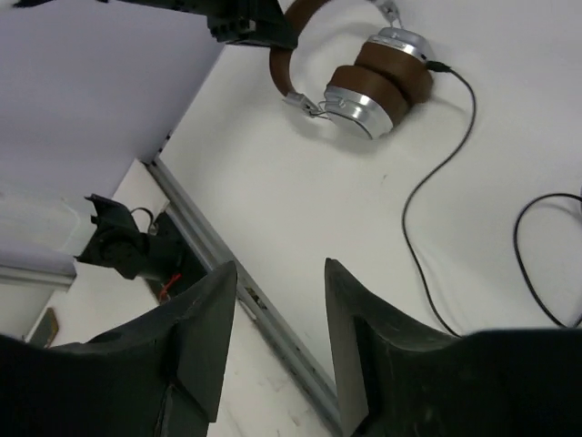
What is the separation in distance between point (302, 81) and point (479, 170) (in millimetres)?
272

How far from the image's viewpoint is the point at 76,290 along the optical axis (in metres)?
0.733

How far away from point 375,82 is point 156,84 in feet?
1.596

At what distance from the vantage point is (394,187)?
35.9 centimetres

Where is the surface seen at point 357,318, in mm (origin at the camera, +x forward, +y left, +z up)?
(85, -15, -23)

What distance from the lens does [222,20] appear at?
375 millimetres

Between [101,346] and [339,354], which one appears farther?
[339,354]

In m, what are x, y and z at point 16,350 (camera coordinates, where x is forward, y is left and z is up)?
(0.034, 0.026, -0.012)

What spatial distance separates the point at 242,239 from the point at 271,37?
244mm

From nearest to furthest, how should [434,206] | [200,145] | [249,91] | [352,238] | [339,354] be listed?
1. [339,354]
2. [434,206]
3. [352,238]
4. [249,91]
5. [200,145]

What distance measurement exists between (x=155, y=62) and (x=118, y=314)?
0.450 meters

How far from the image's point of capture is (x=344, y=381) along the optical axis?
0.270 feet

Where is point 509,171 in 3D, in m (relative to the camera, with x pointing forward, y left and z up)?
(0.297, -0.181, 0.041)

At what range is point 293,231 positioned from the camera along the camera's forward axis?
42.4 centimetres

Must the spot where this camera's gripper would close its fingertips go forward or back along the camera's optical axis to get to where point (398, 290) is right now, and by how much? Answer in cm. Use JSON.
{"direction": "forward", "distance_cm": 17.9}

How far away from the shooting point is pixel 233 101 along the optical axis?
22.65 inches

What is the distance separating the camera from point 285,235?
0.429 meters

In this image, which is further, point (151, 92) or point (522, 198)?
point (151, 92)

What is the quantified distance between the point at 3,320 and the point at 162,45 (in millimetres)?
681

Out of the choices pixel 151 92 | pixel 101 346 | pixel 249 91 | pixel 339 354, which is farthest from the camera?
pixel 151 92

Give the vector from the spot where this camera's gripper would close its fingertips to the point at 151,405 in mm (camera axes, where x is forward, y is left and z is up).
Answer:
(-89, 19, -12)

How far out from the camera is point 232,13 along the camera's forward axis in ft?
1.197

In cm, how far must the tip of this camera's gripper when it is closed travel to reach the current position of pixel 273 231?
29.5

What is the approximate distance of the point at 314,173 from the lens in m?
0.428

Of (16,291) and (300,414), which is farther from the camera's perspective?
(16,291)

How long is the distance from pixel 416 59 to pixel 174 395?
1.119 feet

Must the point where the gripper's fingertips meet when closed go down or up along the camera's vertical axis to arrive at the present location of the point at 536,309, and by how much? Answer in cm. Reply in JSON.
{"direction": "down", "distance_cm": 4.6}
